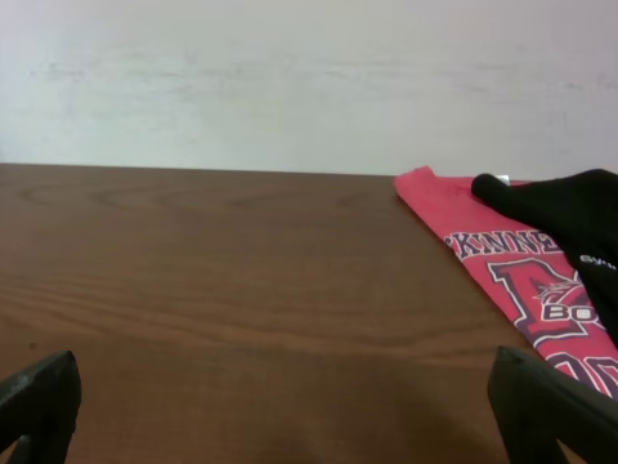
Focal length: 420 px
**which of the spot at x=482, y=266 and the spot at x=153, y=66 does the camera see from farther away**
The spot at x=153, y=66.

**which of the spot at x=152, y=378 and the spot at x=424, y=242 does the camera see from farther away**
The spot at x=424, y=242.

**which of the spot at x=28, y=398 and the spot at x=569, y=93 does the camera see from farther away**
The spot at x=569, y=93.

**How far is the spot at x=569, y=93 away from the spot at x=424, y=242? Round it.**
26 centimeters.

